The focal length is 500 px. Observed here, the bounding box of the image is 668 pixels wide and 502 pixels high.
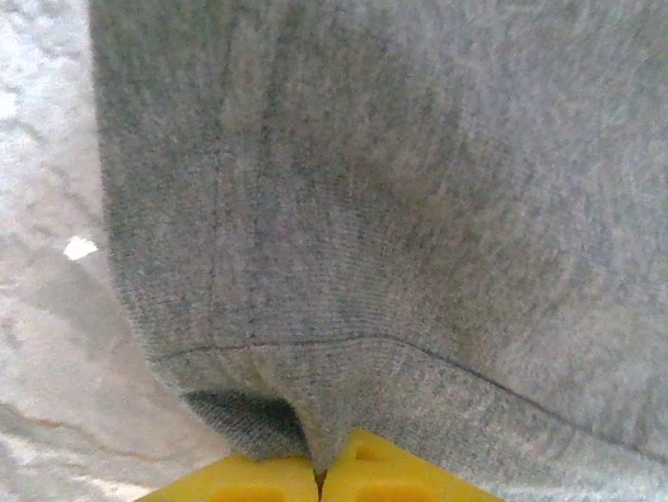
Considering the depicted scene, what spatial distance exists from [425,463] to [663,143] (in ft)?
0.21

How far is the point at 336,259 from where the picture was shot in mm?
82

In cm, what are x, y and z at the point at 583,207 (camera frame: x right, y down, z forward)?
(4.2, -0.7, 8.6)

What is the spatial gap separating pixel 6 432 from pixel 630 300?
0.381 ft

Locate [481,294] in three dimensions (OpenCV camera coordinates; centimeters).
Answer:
(2.6, 0.8, 8.8)

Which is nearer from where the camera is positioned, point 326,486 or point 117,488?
point 326,486

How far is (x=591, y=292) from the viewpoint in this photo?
90mm

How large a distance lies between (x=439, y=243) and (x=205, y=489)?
0.173ft

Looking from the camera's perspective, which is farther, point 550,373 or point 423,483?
point 550,373

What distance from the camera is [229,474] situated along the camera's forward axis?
7.1 cm

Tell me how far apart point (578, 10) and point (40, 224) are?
3.48 inches

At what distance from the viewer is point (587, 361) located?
0.310 feet

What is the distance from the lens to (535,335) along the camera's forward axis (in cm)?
9.1

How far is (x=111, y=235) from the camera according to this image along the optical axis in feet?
0.25

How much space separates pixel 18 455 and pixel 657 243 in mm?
122

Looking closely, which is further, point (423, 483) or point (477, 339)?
point (477, 339)

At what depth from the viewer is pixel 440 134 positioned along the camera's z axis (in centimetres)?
7.8

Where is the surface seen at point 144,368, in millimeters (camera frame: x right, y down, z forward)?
(-33, 21, 85)

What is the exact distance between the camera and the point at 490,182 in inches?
3.21

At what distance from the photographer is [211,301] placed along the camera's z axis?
0.256 feet

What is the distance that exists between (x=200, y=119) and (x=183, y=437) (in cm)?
5.7
